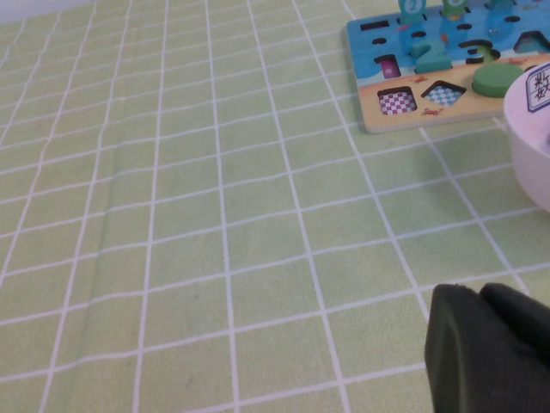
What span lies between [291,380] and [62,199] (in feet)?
0.755

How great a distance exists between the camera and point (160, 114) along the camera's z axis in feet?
1.458

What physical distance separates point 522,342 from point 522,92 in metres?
0.255

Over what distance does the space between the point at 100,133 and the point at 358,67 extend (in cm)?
22.1

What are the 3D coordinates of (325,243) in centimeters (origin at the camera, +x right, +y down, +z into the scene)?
(2.8, 1.8, 29.9)

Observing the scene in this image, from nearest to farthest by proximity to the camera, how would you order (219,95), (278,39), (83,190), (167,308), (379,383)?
1. (379,383)
2. (167,308)
3. (83,190)
4. (219,95)
5. (278,39)

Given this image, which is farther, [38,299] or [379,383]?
[38,299]

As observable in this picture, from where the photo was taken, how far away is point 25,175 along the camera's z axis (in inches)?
16.24

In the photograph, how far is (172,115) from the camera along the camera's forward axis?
1.446 ft

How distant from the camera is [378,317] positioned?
0.841ft

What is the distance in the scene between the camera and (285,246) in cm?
30.4

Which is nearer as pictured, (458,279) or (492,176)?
(458,279)

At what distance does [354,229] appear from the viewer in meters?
0.304

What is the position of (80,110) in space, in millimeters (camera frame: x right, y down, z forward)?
(-177, -93, 476)

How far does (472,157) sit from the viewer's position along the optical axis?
330 mm

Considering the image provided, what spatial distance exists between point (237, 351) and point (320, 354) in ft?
0.136

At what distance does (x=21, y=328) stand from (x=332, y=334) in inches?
6.92

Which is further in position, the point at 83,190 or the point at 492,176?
the point at 83,190

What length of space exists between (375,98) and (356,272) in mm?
165

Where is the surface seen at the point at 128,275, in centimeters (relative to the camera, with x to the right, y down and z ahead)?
(-8.7, 3.7, 31.0)

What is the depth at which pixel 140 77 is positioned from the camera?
19.87 inches

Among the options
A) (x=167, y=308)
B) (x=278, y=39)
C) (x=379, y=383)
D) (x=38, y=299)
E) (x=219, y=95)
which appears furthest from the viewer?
(x=278, y=39)

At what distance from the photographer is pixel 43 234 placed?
13.97 inches
